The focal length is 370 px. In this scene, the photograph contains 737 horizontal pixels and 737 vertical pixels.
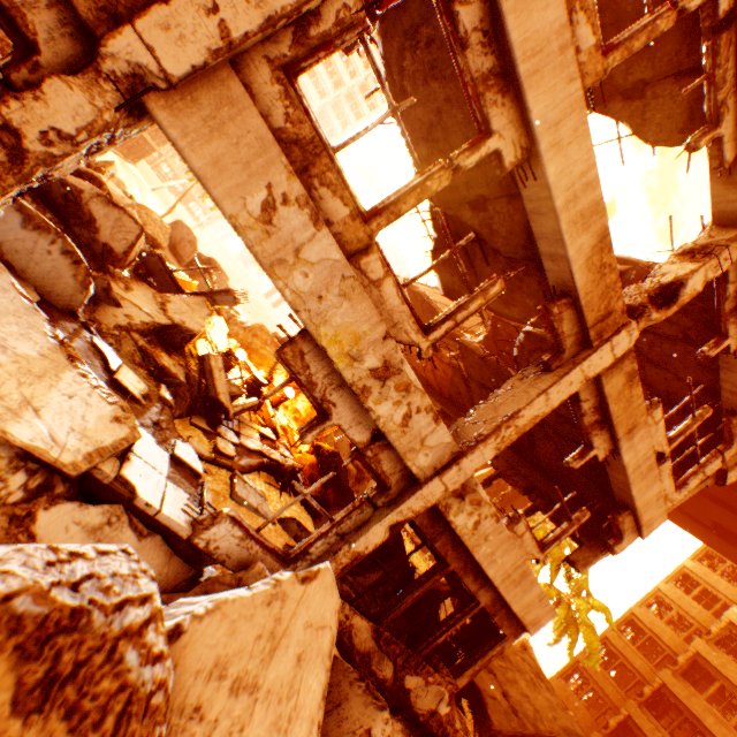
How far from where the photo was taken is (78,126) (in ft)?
8.16

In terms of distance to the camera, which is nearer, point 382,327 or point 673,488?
point 382,327

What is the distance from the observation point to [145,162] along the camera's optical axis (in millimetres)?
52844

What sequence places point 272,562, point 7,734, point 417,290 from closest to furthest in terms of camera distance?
point 7,734 < point 272,562 < point 417,290

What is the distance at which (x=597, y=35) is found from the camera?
3.73 m

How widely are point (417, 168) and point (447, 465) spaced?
3491 mm

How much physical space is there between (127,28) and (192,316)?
6056 millimetres

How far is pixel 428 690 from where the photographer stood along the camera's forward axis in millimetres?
4977

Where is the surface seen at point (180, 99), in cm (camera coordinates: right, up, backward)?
(-137, 196, -268)

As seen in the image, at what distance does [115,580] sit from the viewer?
6.84 feet

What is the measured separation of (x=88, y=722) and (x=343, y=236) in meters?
3.57

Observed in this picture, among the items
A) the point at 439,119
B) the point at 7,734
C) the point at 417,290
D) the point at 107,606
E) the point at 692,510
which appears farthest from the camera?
the point at 692,510

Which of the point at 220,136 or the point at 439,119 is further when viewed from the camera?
the point at 439,119

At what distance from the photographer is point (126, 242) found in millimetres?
7043

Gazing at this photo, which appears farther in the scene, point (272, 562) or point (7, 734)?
point (272, 562)

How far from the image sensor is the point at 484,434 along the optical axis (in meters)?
4.89

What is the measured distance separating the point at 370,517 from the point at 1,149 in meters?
4.81

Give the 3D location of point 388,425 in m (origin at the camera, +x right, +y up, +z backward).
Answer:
(0.24, -0.67, -4.32)

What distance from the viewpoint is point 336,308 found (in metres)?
3.62

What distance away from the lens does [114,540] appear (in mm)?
3457

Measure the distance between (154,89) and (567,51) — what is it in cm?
372

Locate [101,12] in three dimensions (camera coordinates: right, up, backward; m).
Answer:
(-1.73, 2.32, -2.40)

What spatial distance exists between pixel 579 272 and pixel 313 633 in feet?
16.0
